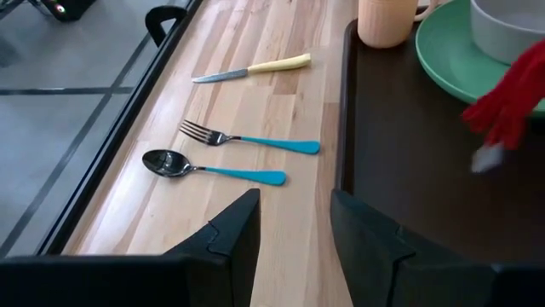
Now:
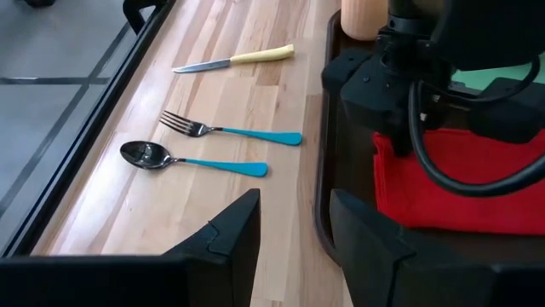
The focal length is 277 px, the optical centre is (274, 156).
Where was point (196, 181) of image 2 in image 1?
[215, 189]
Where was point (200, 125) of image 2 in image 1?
[219, 134]
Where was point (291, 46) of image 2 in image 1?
[308, 55]
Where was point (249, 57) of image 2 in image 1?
[266, 66]
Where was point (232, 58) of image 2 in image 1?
[249, 67]
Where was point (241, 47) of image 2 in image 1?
[258, 56]
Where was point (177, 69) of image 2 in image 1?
[196, 79]
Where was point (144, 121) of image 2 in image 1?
[165, 130]
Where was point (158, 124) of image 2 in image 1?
[178, 133]
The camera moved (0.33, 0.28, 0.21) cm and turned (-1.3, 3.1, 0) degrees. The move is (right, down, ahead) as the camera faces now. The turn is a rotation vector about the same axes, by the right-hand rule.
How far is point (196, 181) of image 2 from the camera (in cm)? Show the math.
In image 1: (215, 189)
Lens distortion: small
Without the rotation = (215, 189) rotated by (1.3, -3.1, 0) degrees = (199, 183)
Disparity in x = 199 − 196 = 3 px, too small to triangulate
Depth by eye ≈ 35.1 cm
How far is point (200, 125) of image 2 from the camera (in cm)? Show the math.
In image 1: (219, 134)
Lens distortion: small
Without the rotation = (219, 134) rotated by (1.3, -3.1, 0) degrees = (203, 127)
Disparity in x = 203 − 200 = 3 px, too small to triangulate
Depth by eye ≈ 39.8 cm
